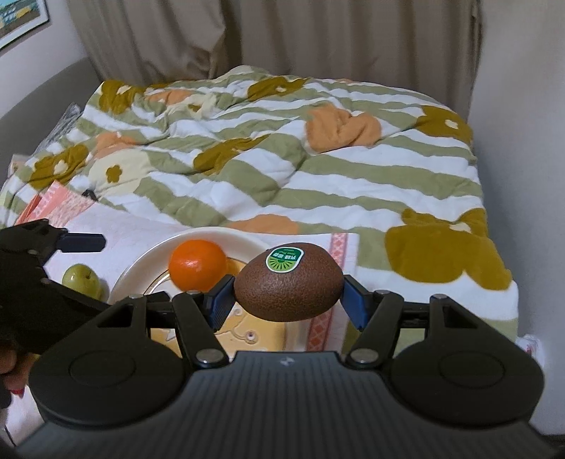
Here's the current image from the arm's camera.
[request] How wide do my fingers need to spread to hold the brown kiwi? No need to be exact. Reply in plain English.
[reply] 39mm, roughly.
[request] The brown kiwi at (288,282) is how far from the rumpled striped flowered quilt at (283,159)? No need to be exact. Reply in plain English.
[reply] roughly 551mm
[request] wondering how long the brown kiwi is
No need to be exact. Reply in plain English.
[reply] About 55mm.
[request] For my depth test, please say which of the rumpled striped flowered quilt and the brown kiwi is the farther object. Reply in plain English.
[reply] I'd go with the rumpled striped flowered quilt.
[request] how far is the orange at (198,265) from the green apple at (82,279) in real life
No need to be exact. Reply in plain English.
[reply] It comes to 157mm.
